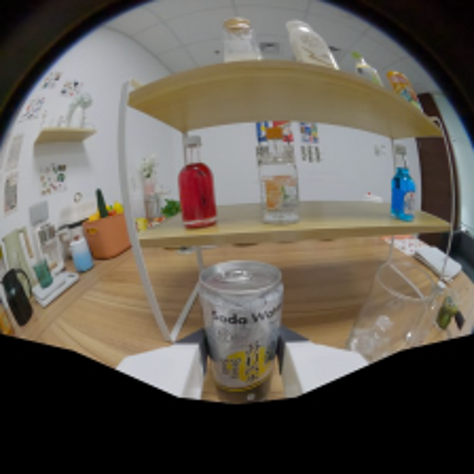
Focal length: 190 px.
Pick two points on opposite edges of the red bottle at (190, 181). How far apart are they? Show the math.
Real size ≈ 3.7 cm
Edge pixels: (177, 183), (213, 178)
Size in the image = √((213 - 177)² + (183 - 178)²) = 36 px
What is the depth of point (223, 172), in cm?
190.1
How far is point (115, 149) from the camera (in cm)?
93.9
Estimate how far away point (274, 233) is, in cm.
16.0
